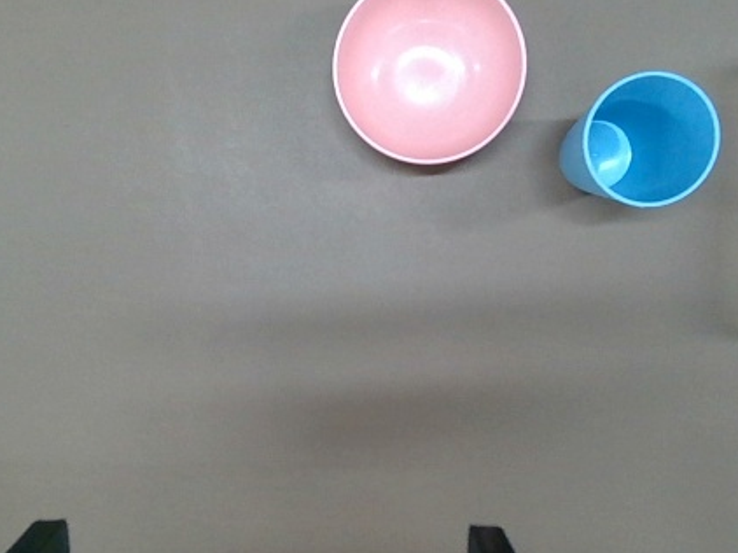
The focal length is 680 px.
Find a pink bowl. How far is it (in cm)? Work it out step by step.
Location: (429, 49)
Endpoints: (333, 65), (525, 65)
Size in the image = 525 - 333 = 192 px
Real size ≈ 13.6 cm
Distance = focal length · real size / size in the image = 680 · 13.6 / 192 = 48.2 cm
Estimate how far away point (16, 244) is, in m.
0.564
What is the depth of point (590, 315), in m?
0.539
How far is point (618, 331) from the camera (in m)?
0.539
